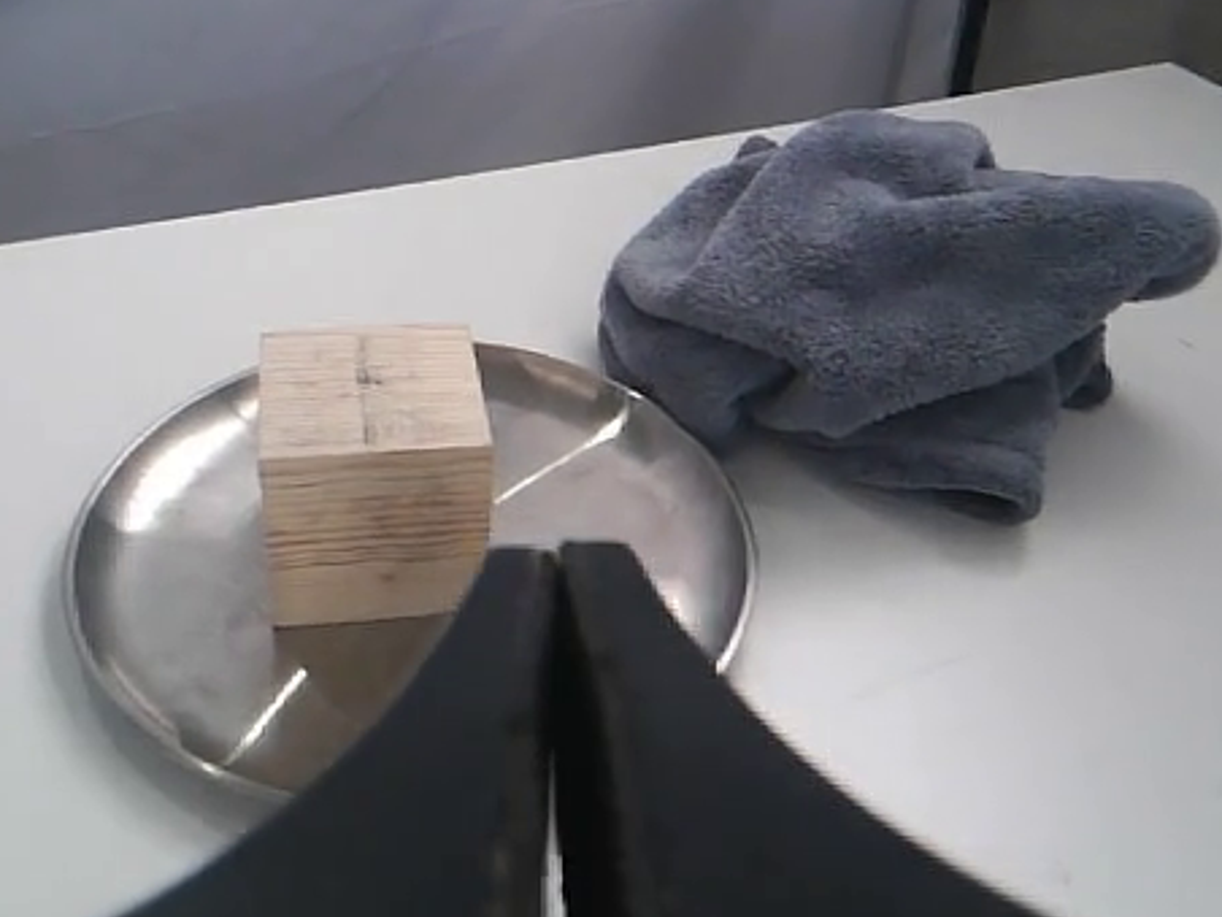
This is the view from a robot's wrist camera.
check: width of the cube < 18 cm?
Yes.
